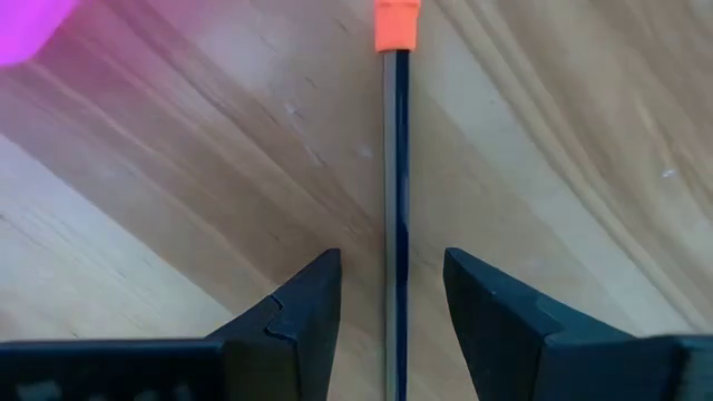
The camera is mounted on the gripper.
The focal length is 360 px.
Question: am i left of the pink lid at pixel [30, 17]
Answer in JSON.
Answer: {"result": false}

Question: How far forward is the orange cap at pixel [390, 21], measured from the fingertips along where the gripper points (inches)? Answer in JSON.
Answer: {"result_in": 0.4}

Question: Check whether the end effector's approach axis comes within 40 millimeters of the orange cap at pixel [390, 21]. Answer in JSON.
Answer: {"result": false}

